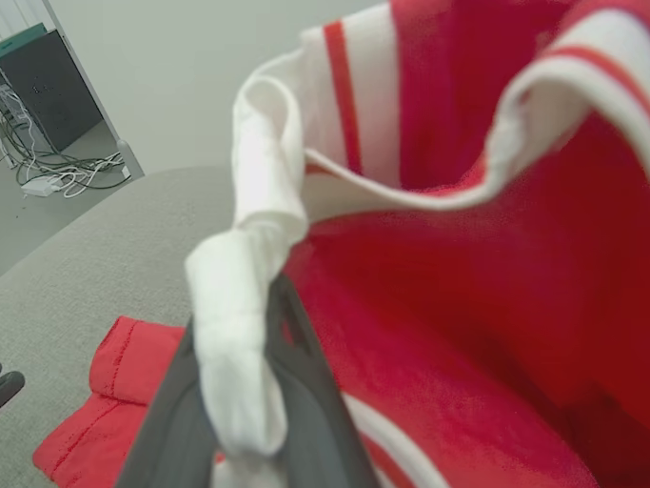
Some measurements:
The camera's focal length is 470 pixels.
Query: does the spot at (x=67, y=320) sit closer to the lens than the spot at (x=216, y=19) does
Result: yep
Query: Depth of the spot at (x=305, y=0) from the viewer?
Result: 66.3 cm
Query: Please report the distance between the lens and the spot at (x=128, y=118).
Result: 105.1 cm
Query: Determine the distance from the spot at (x=75, y=362) to the spot at (x=145, y=260).
Result: 11.5 cm
Query: Please report the distance between the lens and the spot at (x=75, y=362).
Result: 30.3 cm
